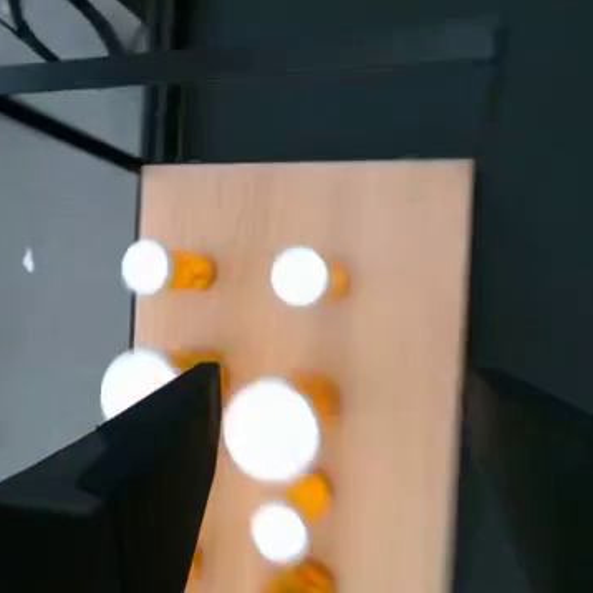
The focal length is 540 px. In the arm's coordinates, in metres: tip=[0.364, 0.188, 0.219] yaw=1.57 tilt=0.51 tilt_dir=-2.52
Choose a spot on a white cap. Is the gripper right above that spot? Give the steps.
White cap: pixel (270, 416)
Spot straight below the gripper: (418, 355)
Gap right in the image ≈ -0.057 m
Gap up in the image ≈ -0.024 m
Image right, in the arm's axes = (cos(yaw), sin(yaw)) = (cos(1.57), sin(1.57)) = (0.001, 1.000)
Image up, in the arm's axes = (-sin(yaw), cos(yaw)) = (-1.000, 0.001)
Move = gap right × image right + gap up × image up = -0.057 × (0.001, 1.000) + (-0.024) × (-1.000, 0.001) = (0.024, -0.057) m
New position = tip + move = (0.364, 0.188) + (0.024, -0.057) = (0.388, 0.131) m
Distance to move = √(0.024² + (-0.057)²) = 0.062 m
Lined up (within 0.02 m)? 0.062 ≥ 0.02, so no
